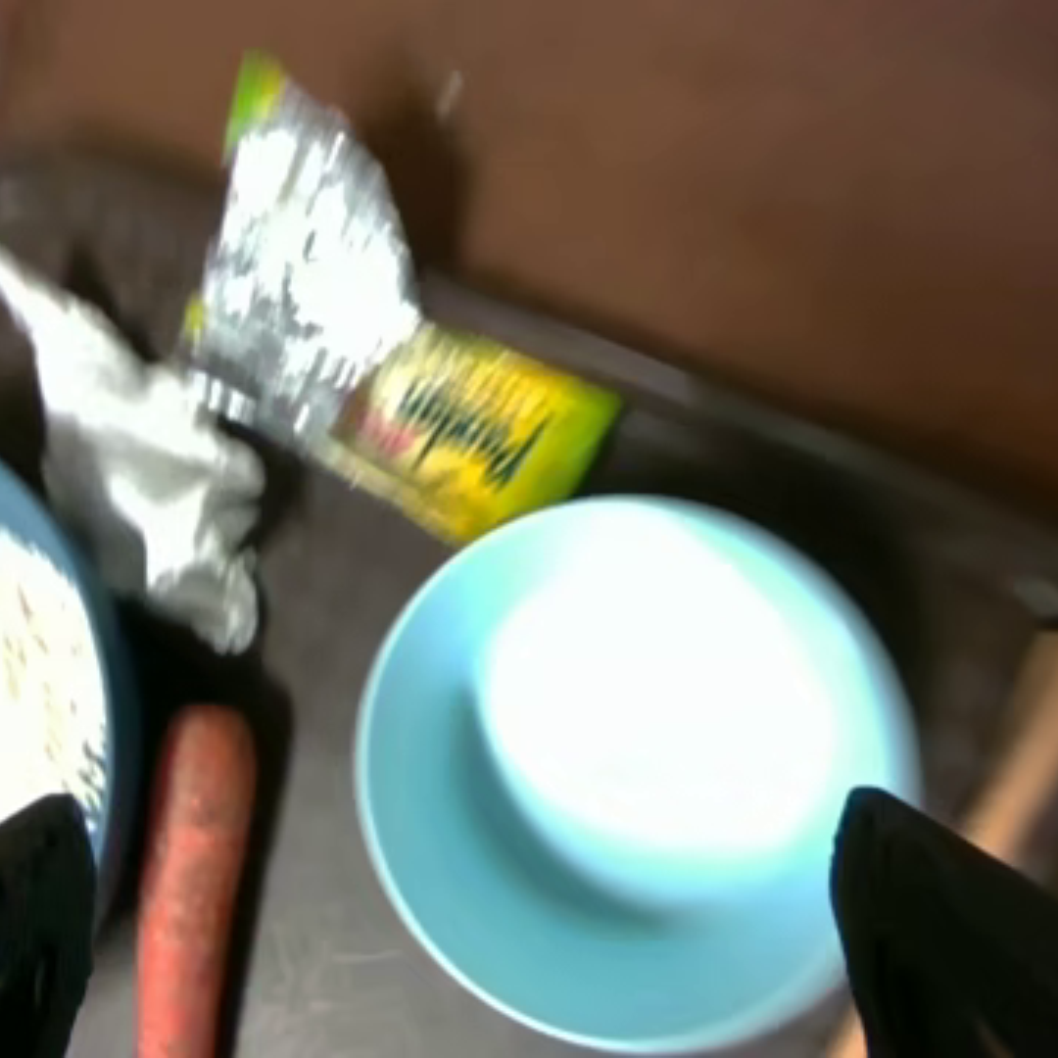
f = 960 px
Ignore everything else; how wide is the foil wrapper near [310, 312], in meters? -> approximately 0.063 meters
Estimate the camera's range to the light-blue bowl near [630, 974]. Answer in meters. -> approximately 0.215 meters
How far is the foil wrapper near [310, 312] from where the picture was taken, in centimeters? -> approximately 27.7 centimeters
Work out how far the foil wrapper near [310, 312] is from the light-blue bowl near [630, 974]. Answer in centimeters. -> approximately 19.2 centimeters
